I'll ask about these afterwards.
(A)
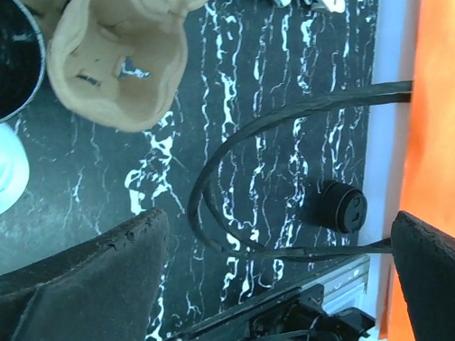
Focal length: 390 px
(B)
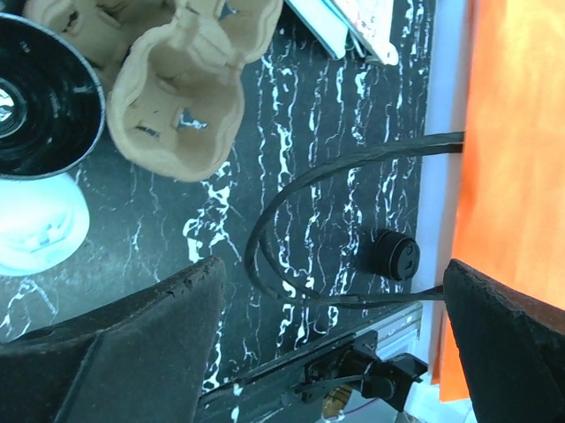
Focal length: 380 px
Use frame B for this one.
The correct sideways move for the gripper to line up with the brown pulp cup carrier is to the left.
